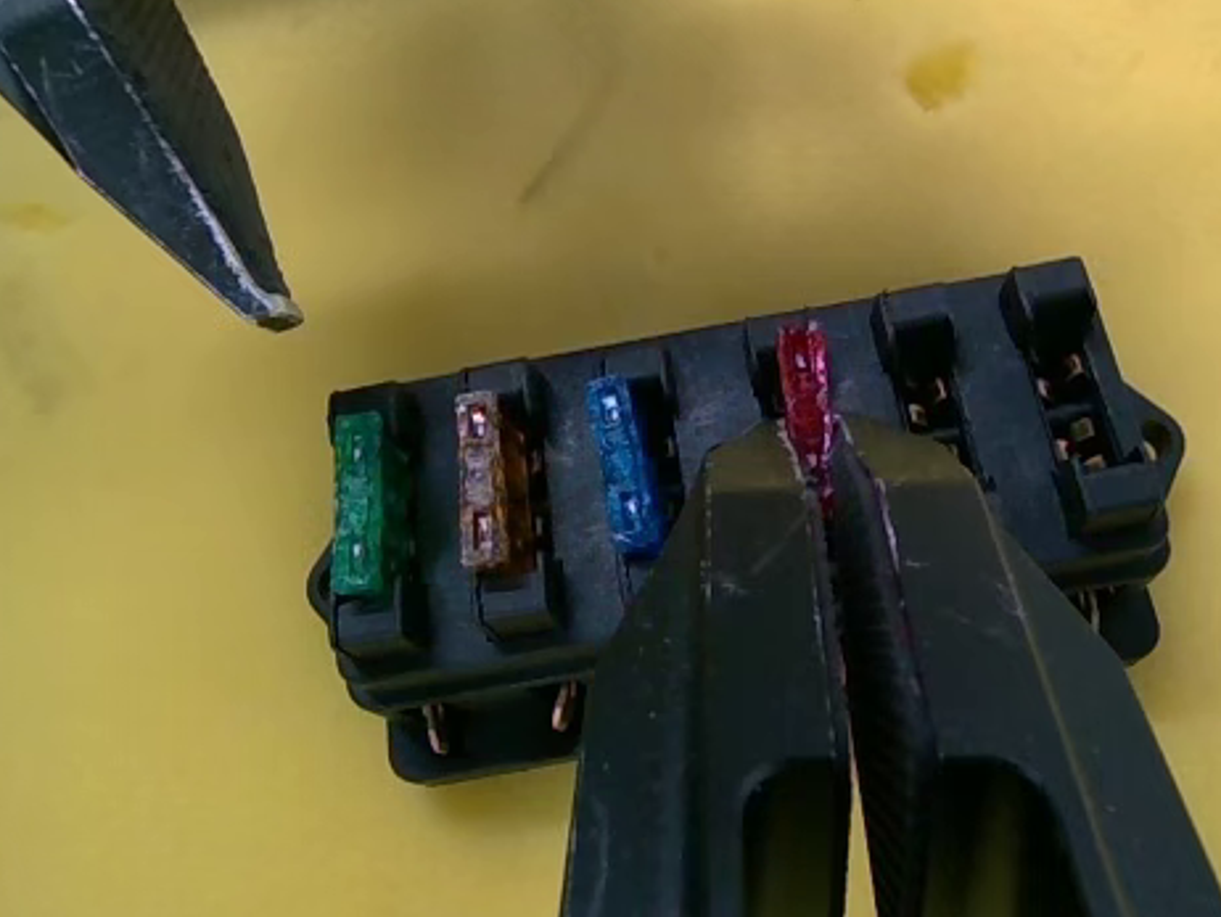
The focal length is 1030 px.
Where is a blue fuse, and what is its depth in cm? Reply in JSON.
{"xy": [630, 476], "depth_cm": 11.1}
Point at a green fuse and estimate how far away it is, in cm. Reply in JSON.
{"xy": [371, 471], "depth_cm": 11.5}
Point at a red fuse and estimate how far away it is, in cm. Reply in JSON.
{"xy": [802, 347], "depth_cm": 11.7}
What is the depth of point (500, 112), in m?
0.175
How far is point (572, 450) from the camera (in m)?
0.120
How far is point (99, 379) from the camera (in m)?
0.159
